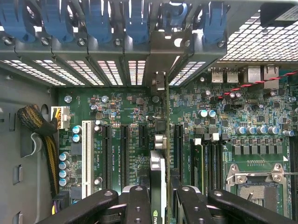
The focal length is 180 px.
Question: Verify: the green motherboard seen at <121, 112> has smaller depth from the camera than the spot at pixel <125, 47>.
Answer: no

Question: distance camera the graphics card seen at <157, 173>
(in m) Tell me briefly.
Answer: 0.144 meters or so.

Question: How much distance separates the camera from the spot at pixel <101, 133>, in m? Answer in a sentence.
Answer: Its depth is about 0.208 meters.

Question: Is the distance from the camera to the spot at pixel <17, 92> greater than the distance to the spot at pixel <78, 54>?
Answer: yes

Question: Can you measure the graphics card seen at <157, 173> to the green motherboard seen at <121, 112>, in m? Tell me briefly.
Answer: Close to 0.092 meters.

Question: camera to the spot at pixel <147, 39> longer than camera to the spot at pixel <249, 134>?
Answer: no

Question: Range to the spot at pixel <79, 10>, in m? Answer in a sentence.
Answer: The depth is 0.095 meters.

